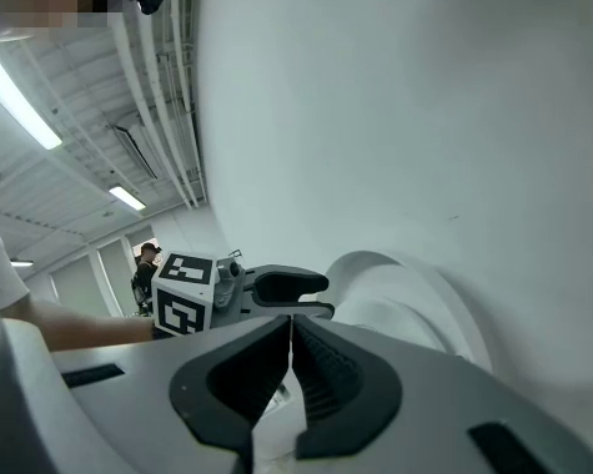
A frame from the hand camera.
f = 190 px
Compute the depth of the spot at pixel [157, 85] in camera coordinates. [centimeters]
From the lens, the spot at pixel [157, 85] is about 98 centimeters away.
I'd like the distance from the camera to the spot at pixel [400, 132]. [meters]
The z-distance from the camera to the spot at pixel [400, 132] is 0.22 meters.
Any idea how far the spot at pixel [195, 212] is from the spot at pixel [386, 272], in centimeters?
Measured in 3D, the distance from the spot at pixel [195, 212] to the spot at pixel [386, 272] is 434 centimeters.
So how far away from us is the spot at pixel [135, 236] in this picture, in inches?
The spot at pixel [135, 236] sits 140 inches from the camera.
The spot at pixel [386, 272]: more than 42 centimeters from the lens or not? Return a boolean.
false
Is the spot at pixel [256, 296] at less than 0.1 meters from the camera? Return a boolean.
false
